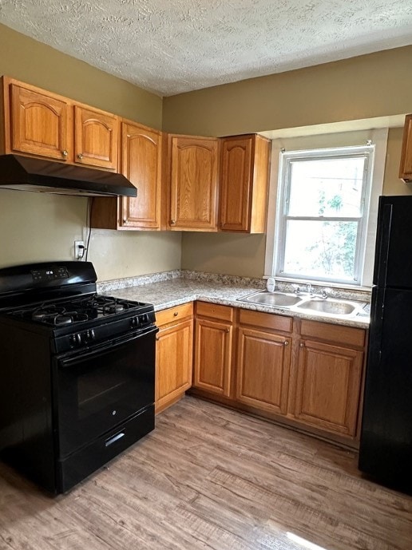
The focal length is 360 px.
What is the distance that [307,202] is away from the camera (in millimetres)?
3112

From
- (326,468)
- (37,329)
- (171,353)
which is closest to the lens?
(37,329)

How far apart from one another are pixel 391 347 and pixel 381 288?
34 centimetres

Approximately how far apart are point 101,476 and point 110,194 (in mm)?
1742

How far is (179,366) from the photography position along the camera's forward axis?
9.46ft

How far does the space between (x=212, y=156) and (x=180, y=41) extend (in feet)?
3.10

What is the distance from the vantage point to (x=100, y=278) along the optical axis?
2.90 m

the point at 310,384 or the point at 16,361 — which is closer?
the point at 16,361

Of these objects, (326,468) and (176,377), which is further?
(176,377)

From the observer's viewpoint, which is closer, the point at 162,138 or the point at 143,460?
the point at 143,460

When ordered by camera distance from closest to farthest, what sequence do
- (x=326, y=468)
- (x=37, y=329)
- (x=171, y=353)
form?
(x=37, y=329) → (x=326, y=468) → (x=171, y=353)

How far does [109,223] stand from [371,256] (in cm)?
202

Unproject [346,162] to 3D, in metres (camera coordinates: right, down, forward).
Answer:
(1.13, -0.91, 2.89)

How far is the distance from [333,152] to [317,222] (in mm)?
571

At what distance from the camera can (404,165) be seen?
226cm

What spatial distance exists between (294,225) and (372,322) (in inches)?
52.2

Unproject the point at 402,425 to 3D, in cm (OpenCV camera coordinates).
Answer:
(112, 85, 205)

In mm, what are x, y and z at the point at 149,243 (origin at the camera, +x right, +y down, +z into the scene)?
(-527, -299, 3350)

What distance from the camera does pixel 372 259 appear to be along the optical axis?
2.79 meters

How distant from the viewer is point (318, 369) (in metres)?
2.47

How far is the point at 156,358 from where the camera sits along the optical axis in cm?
261

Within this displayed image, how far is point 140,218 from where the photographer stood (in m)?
2.83

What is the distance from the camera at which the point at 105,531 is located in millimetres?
1747
